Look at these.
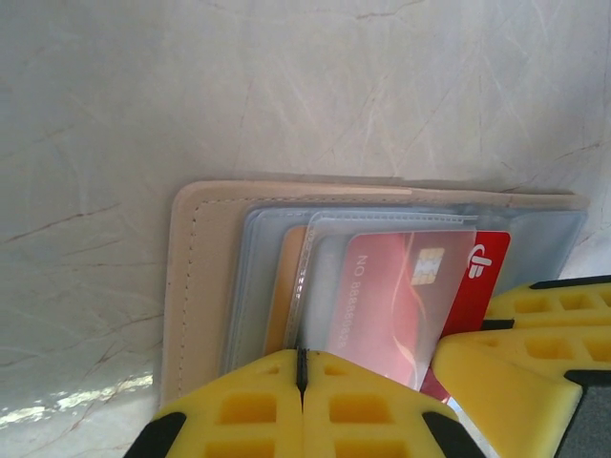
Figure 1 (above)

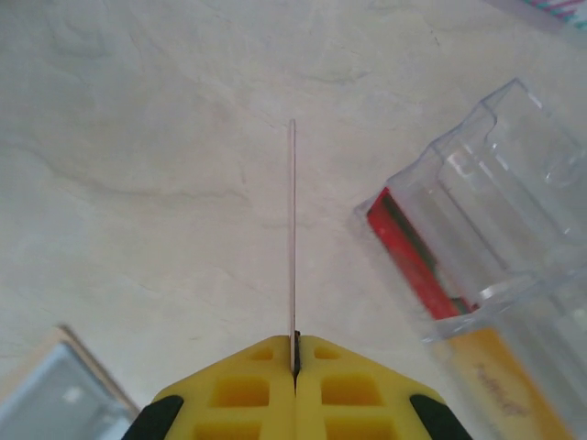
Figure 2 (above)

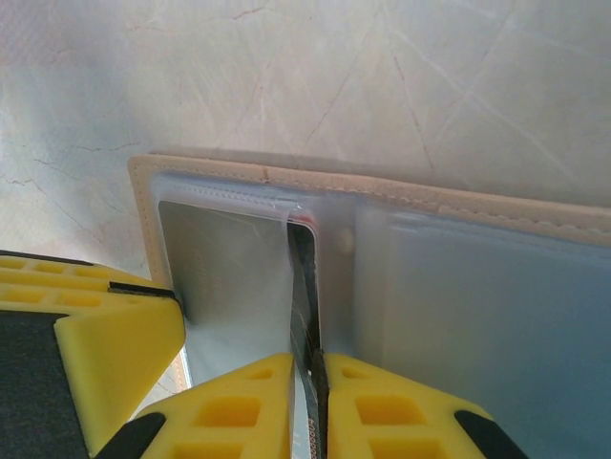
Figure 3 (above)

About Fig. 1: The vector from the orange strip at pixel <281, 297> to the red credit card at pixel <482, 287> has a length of six centimetres.
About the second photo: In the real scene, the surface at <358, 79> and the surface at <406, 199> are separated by fourteen centimetres, point to point.
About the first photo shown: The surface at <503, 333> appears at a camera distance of eleven centimetres.
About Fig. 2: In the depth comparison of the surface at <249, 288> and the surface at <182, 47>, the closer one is the surface at <249, 288>.
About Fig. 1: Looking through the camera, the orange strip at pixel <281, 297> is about nine centimetres away.
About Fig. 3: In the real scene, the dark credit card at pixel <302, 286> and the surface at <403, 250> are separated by three centimetres, point to point.
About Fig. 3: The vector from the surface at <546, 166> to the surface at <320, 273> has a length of five centimetres.
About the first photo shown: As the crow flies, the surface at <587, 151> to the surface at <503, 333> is eight centimetres.
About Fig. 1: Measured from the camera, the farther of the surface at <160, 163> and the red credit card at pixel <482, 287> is the red credit card at pixel <482, 287>.
